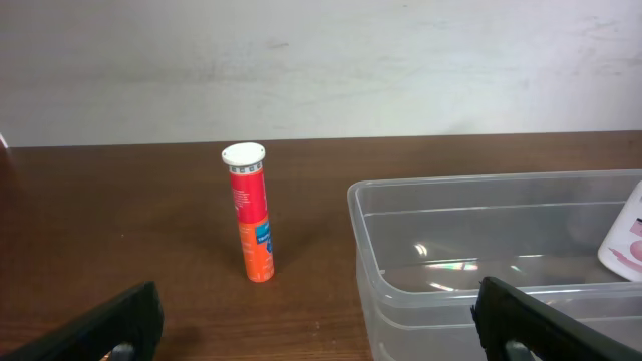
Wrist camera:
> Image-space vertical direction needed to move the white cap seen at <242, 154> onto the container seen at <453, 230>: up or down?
down
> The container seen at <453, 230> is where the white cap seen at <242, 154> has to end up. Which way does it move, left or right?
right
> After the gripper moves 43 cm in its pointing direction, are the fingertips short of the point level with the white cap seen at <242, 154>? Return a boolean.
false
